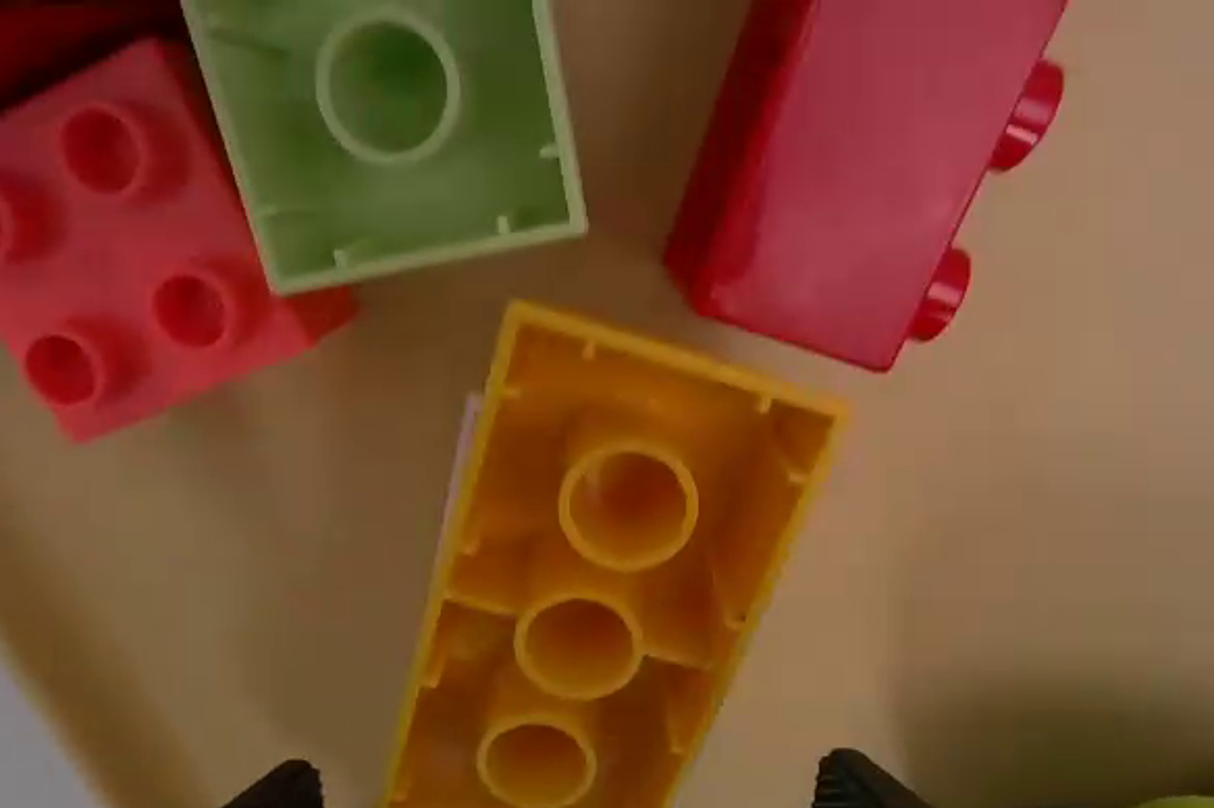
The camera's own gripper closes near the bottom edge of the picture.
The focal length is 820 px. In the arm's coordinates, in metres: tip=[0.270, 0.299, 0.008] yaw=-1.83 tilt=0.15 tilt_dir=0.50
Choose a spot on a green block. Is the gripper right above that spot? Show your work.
Green block: pixel (281, 185)
Spot straight below the gripper: (570, 800)
Error right in the image ~ -0.029 m
Error up in the image ~ 0.068 m
Image right, in the arm's axes = (cos(yaw), sin(yaw)) = (cos(-1.83), sin(-1.83)) = (-0.256, -0.967)
Image up, in the arm's axes = (-sin(yaw), cos(yaw)) = (0.967, -0.256)
Move = error right * image right + error up * image up = -0.029 * (-0.256, -0.967) + 0.068 * (0.967, -0.256) = (0.073, 0.011) m
Target = tip + move = (0.270, 0.299) + (0.073, 0.011) = (0.343, 0.310) m
Distance to move = sqrt(0.073**2 + 0.011**2) = 0.074 m
Lined up (within 0.02 m)? 0.074 >= 0.02, so no
